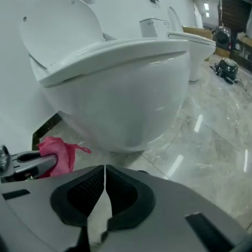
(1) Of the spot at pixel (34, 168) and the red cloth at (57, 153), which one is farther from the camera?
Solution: It would be the red cloth at (57, 153).
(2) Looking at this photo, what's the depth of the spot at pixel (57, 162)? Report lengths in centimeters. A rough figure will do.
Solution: Around 15 centimeters.
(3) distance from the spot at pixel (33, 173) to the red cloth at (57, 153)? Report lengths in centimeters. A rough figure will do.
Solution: About 7 centimeters.
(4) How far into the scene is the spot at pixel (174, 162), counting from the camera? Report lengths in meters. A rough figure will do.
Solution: I'd estimate 0.37 meters.
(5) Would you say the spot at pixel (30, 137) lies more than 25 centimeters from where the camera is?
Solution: Yes
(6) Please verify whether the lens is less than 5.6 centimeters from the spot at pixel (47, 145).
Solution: No
